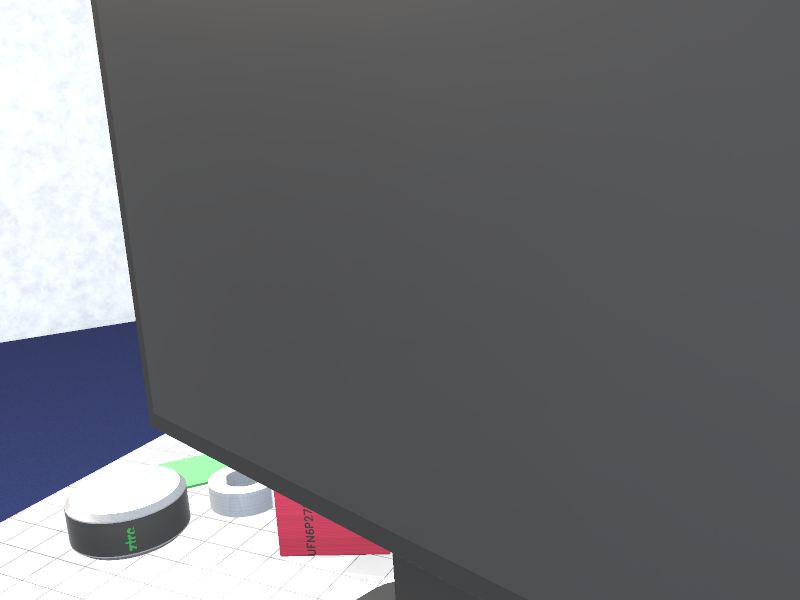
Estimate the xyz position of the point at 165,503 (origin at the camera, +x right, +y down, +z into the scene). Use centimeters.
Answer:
(-16.5, 14.3, 55.9)

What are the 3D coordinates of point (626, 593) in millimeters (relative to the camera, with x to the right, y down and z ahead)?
(75, 97, 263)

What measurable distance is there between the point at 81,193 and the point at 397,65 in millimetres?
3804

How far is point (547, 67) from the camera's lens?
0.802 feet

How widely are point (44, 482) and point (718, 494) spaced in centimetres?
230.1

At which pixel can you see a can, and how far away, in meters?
(127, 512), 0.544 meters

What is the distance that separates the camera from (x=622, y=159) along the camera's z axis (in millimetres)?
232

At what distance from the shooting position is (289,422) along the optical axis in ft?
1.296

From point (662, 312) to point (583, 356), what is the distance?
1.30 inches

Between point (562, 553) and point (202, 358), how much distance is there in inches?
9.64

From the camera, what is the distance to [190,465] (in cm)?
69.0

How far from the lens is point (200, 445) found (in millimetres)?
474

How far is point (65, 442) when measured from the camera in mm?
2486

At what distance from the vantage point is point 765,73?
199 mm

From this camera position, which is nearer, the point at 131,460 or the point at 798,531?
the point at 798,531

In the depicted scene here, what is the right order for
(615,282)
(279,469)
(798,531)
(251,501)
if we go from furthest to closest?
(251,501), (279,469), (615,282), (798,531)

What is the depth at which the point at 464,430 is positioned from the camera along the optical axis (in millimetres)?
304

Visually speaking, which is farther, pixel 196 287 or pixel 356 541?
pixel 356 541
